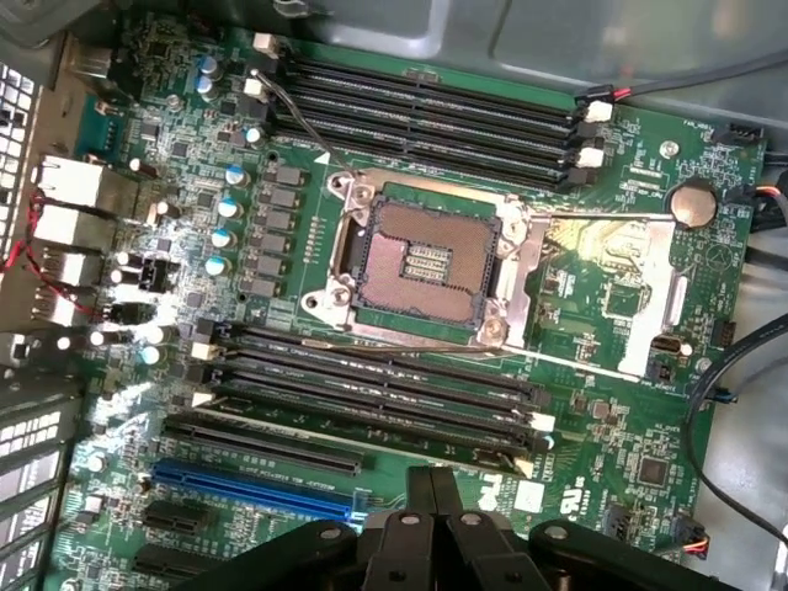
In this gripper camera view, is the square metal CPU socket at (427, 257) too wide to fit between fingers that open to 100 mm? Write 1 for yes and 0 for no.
0
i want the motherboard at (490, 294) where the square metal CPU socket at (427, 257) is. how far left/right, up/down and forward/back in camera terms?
left by 29 mm, then up by 17 mm, then forward by 1 mm
